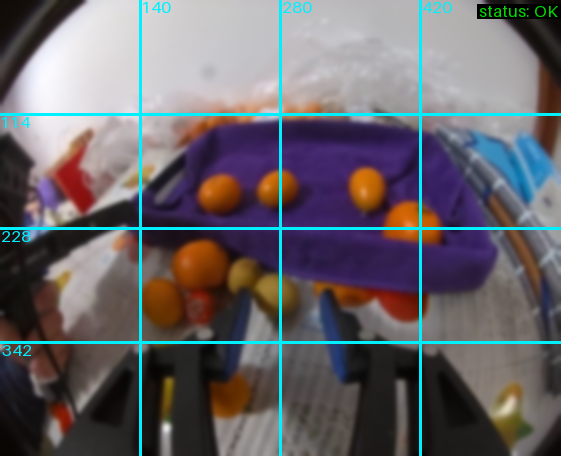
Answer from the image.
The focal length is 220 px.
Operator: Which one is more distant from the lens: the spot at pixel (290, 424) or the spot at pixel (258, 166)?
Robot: the spot at pixel (258, 166)
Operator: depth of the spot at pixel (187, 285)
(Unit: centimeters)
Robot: 12.7 centimeters
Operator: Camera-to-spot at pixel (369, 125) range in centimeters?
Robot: 23.9 centimeters
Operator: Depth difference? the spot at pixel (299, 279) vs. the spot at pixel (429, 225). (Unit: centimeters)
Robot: 3.4 centimeters
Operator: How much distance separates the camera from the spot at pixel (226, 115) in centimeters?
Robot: 38.9 centimeters
